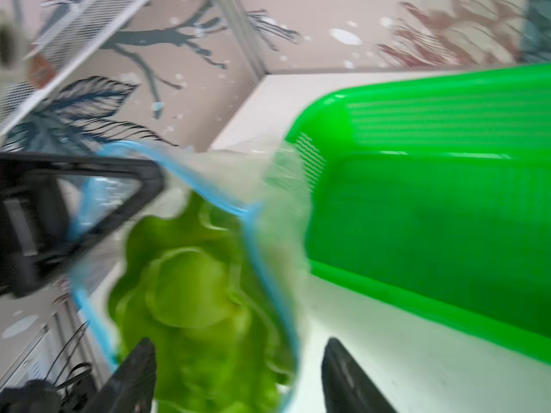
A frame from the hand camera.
Quick check: fingertips to the green basket near (x=480, y=177), along the approach axis, how far? (Unit: centimetres) Format: JSON

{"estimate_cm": 26.0}

Should the end effector go left or right so it's aligned with the green basket near (x=480, y=177)? Format: JSON

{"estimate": "right"}

